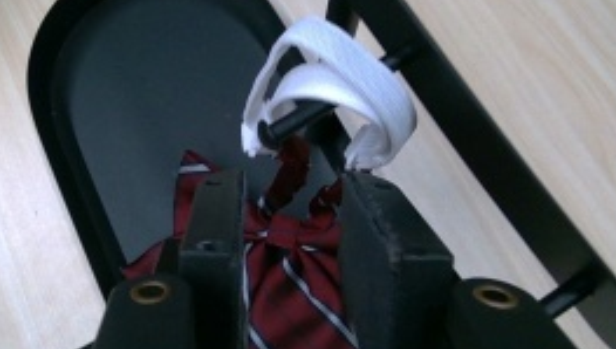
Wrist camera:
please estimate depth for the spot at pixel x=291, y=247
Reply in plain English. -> Roughly 0.269 meters.
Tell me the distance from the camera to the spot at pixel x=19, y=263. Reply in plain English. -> 0.282 meters from the camera.
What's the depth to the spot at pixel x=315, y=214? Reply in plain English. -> 0.269 meters or so.
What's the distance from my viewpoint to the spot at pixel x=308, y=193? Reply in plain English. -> It's about 0.304 meters away.
